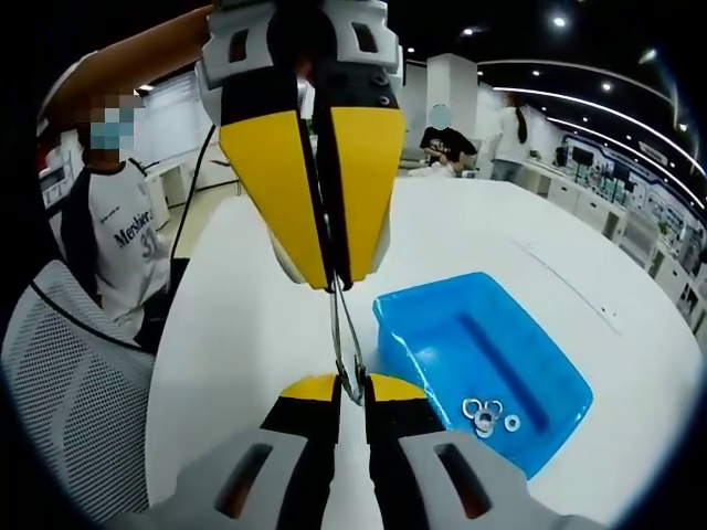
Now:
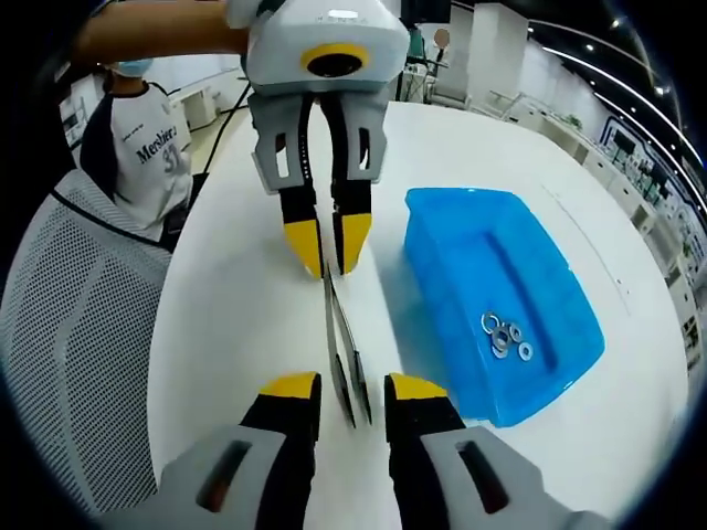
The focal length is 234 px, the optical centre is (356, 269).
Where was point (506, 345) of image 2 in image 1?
[490, 424]
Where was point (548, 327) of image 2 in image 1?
[533, 392]
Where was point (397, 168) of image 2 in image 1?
hidden
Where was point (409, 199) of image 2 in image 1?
[377, 309]
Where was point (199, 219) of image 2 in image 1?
[178, 323]
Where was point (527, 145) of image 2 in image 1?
[492, 198]
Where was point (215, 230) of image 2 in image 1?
[194, 337]
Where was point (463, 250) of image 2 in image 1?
[438, 339]
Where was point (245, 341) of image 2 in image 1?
hidden
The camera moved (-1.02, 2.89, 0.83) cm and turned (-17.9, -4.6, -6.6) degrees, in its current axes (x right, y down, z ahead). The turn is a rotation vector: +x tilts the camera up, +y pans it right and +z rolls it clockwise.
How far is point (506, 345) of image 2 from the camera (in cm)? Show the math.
Same point in image 1: (490, 424)
Lens distortion: too large to triangulate
Estimated depth ≈ 14.3 cm
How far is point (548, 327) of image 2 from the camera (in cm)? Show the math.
Same point in image 1: (533, 392)
Lens distortion: too large to triangulate
Estimated depth ≈ 14.6 cm
